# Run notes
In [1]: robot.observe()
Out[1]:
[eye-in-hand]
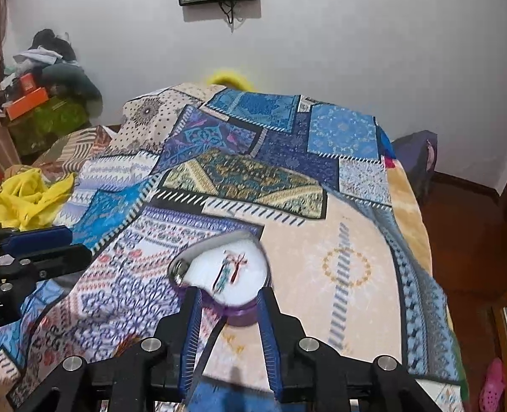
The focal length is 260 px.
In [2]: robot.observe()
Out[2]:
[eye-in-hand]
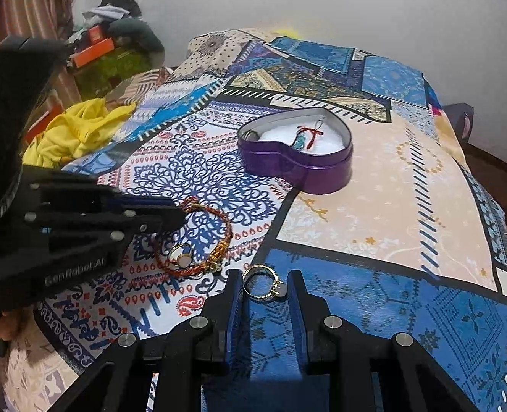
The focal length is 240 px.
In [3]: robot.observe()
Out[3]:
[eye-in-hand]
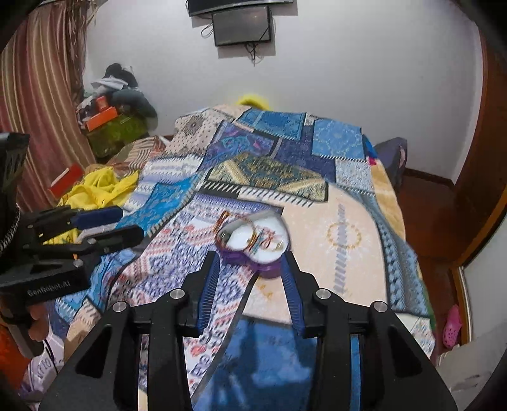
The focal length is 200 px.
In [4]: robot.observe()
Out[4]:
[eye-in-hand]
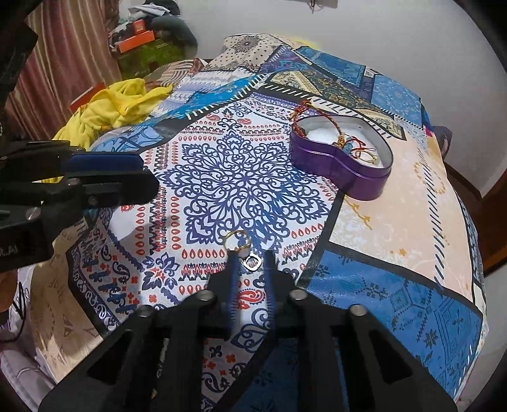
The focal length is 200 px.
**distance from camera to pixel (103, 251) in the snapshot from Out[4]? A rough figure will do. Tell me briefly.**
Maybe 10 cm.

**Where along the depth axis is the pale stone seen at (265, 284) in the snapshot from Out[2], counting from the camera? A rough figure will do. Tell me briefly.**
Estimated at 13 cm.

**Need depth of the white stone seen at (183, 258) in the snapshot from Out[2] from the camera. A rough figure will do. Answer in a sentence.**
The camera is 15 cm from the white stone seen at (183, 258) in the snapshot from Out[2].

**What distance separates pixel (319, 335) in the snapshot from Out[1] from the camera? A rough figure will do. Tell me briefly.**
Depth: 20 cm.

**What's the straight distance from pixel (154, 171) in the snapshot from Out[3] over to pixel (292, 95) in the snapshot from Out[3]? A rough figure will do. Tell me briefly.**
Best guess: 111 cm.

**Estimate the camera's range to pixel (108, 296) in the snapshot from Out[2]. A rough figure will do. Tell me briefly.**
About 12 cm from the camera.

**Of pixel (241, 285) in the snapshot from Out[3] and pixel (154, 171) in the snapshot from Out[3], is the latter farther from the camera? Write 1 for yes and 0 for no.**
1

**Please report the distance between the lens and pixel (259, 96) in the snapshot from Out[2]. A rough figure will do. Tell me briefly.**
Roughly 30 cm.

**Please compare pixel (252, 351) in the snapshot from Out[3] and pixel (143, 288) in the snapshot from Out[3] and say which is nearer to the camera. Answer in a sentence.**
The nearer one is pixel (252, 351) in the snapshot from Out[3].

